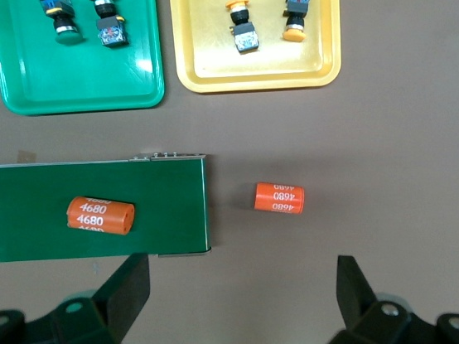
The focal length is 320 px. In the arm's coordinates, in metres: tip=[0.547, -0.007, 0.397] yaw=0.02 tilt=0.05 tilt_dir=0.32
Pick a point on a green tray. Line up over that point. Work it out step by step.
Green tray: pixel (164, 186)
Spot straight below the gripper: (247, 157)
Error right in the picture ≈ -0.128 m
Error up in the picture ≈ -0.032 m
Picture right, in the arm's axes = (cos(yaw), sin(yaw)) = (cos(0.02), sin(0.02)) = (1.000, 0.020)
Picture up, in the arm's axes = (-sin(yaw), cos(yaw)) = (-0.020, 1.000)
Move = error right · picture right + error up · picture up = -0.128 · (1.000, 0.020) + (-0.032) · (-0.020, 1.000) = (-0.127, -0.035) m
Goal = tip + move = (0.547, -0.007) + (-0.127, -0.035) = (0.420, -0.042) m
Length of the move = √((-0.127)² + (-0.035)²) = 0.132 m
Lined up before moving (within 0.02 m)? 0.132 ≥ 0.02, so no
